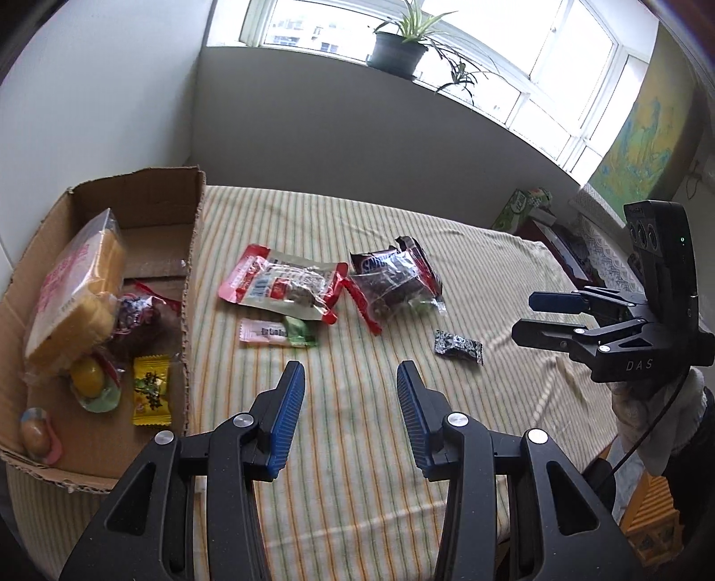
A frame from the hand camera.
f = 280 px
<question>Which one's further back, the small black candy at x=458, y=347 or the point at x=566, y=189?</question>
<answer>The point at x=566, y=189.</answer>
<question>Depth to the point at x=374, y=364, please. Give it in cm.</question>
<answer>20.8 cm.</answer>
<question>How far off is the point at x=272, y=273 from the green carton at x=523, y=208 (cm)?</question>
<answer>98.4 cm.</answer>
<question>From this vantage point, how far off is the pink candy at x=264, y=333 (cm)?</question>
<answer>19.3 cm.</answer>
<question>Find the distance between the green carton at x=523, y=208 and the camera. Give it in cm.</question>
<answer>84.1 cm.</answer>
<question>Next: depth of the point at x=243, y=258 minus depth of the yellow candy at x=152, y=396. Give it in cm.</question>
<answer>11.5 cm.</answer>
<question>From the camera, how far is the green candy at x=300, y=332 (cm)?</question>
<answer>20.3 cm.</answer>
